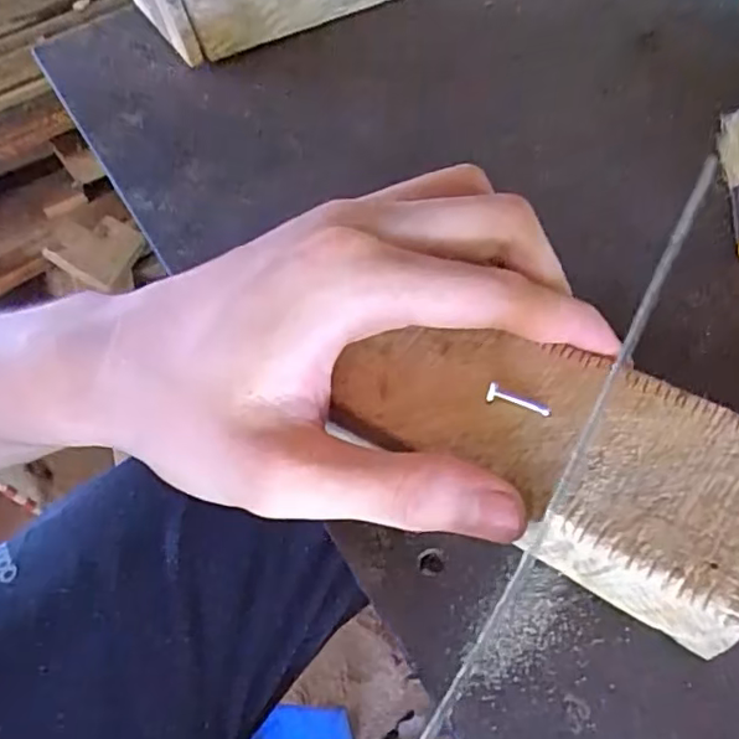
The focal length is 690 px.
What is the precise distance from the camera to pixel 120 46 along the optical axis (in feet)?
1.208

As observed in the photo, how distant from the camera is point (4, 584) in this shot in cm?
36.6

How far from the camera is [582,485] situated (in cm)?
16.8

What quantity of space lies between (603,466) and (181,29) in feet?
0.940

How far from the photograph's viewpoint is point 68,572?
1.219 ft

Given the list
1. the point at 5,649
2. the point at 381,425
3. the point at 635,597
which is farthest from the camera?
the point at 5,649

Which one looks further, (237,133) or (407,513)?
(237,133)

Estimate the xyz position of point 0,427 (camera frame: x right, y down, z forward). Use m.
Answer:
(-0.110, 0.018, 0.213)

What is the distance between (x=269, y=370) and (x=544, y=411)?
0.238ft

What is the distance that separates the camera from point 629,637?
17.2 cm

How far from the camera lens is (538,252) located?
19.9 cm

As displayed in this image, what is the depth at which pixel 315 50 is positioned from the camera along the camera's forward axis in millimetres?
357

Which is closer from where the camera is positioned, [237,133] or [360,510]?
[360,510]

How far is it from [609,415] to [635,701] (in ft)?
0.236

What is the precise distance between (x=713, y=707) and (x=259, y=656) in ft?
0.862

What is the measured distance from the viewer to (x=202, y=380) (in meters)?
0.180

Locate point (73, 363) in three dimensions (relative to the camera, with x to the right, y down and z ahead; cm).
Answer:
(-8.2, -0.1, 19.9)

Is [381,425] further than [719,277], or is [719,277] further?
[719,277]

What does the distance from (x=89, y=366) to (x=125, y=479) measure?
0.222 m

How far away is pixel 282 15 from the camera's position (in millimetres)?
348

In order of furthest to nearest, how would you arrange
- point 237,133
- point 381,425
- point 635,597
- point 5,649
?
point 5,649
point 237,133
point 381,425
point 635,597

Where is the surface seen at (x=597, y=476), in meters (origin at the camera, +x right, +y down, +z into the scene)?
(0.057, 0.027, 0.168)

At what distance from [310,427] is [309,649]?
0.801 ft
